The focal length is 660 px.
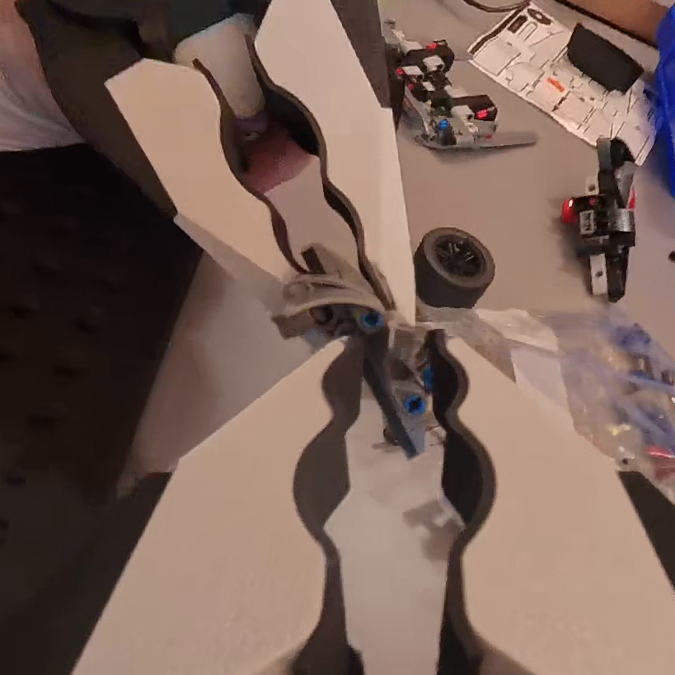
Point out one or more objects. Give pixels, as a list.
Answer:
- crinkled clear plastic bag [659,410]

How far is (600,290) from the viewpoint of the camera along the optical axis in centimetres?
40.1

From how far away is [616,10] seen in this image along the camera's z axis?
63.4 cm

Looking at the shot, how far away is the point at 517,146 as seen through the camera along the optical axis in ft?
1.558

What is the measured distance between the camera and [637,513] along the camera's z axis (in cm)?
8.1

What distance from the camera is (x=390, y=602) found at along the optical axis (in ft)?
0.837

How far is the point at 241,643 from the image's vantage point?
0.068 m

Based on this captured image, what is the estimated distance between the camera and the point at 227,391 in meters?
0.293

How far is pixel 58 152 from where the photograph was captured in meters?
0.321
